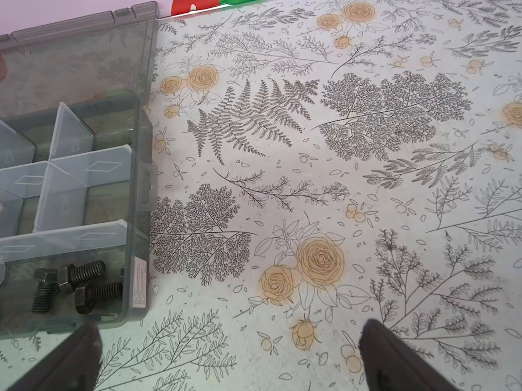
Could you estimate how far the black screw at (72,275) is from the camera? 23.0 cm
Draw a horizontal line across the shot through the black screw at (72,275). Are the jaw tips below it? yes
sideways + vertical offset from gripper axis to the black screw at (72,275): 13.4 cm left, then 8.3 cm down
